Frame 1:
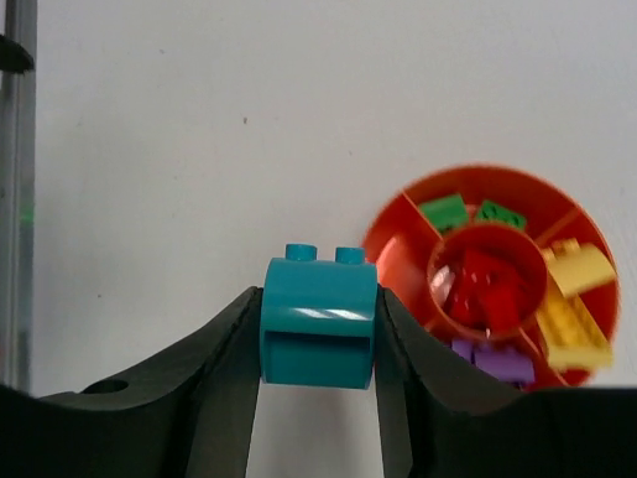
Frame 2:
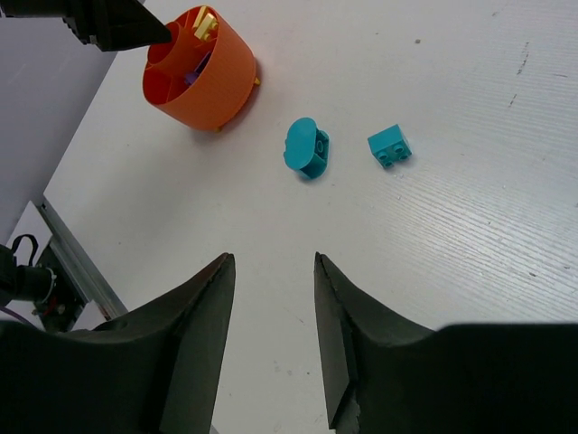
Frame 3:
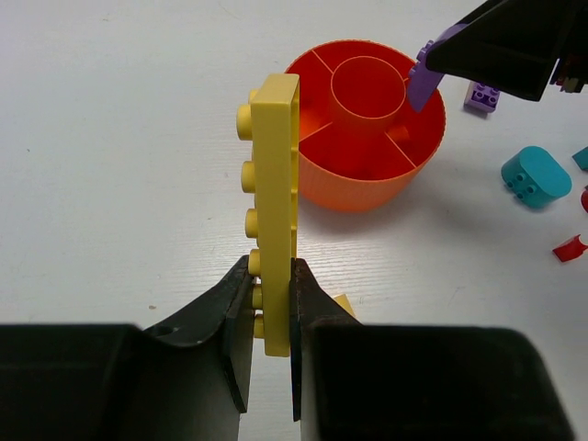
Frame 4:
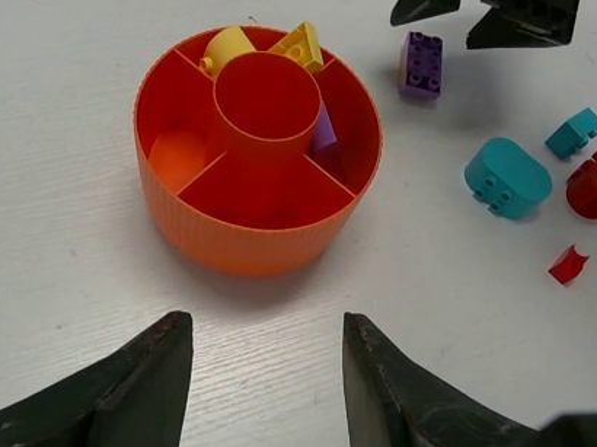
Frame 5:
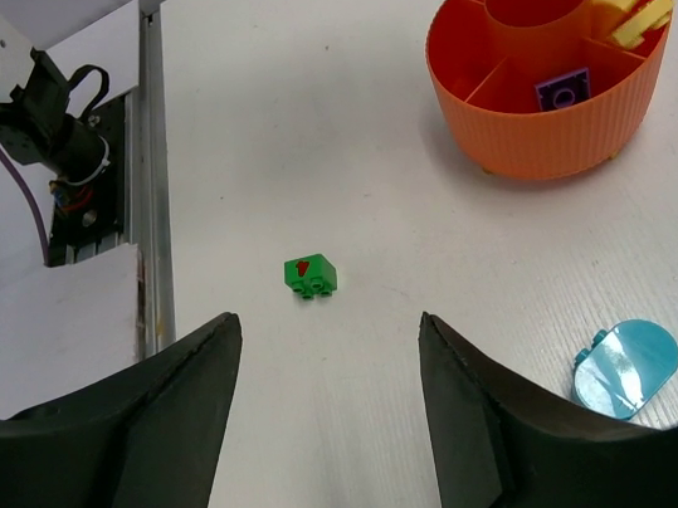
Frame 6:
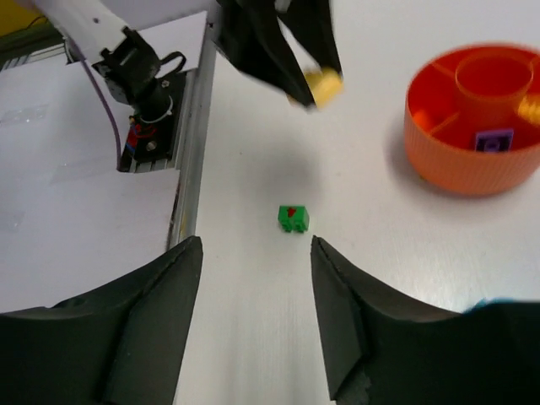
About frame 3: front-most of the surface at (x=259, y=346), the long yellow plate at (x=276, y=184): long yellow plate at (x=276, y=184)
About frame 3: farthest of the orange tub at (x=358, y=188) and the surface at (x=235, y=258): surface at (x=235, y=258)
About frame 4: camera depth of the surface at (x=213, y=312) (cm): 38
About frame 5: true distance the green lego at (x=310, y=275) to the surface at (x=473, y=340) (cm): 13
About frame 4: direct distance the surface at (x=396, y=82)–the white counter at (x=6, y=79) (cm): 32
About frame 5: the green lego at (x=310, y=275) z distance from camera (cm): 38
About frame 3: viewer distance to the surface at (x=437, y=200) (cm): 39
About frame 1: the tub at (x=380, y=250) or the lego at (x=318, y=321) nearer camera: lego
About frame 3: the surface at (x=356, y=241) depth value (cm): 37
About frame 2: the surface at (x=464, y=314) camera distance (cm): 29
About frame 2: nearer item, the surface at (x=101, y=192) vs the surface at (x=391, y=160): surface at (x=391, y=160)
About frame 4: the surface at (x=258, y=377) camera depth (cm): 37
